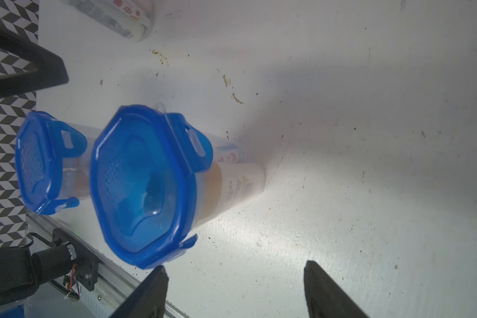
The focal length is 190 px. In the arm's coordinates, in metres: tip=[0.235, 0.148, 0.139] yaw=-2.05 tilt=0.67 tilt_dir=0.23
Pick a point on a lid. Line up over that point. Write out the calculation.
Lid: pixel (149, 152)
Going straight down, the gripper lands at: (278, 221)
Gap right in the image ≈ -0.040 m
Gap up in the image ≈ 0.058 m
Image right, in the arm's axes = (cos(yaw), sin(yaw)) = (cos(-2.05), sin(-2.05)) = (-0.461, -0.887)
Image up, in the arm's axes = (-sin(yaw), cos(yaw)) = (0.887, -0.461)
Move = gap right · image right + gap up · image up = -0.040 · (-0.461, -0.887) + 0.058 · (0.887, -0.461) = (0.070, 0.009) m
Goal = tip + move = (0.235, 0.148) + (0.070, 0.009) = (0.305, 0.157) m
Length of the move = √(0.070² + 0.009²) = 0.071 m
Lined up to begin with (within 0.02 m)? 0.071 ≥ 0.02, so no
